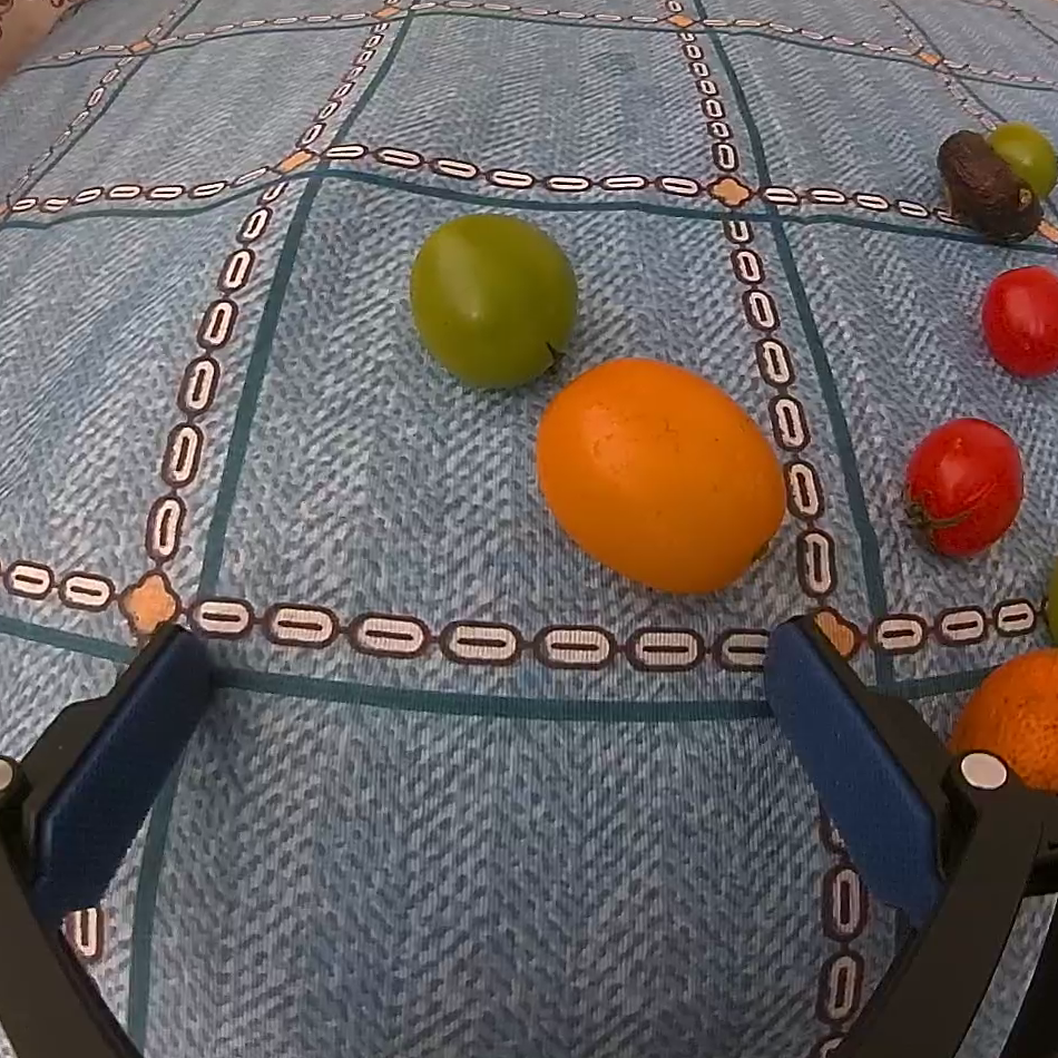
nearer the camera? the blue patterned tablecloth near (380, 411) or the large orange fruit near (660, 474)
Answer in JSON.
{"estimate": "large orange fruit"}
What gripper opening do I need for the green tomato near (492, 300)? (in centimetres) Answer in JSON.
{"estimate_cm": 3.2}
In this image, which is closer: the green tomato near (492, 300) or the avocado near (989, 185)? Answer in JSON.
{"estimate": "green tomato"}
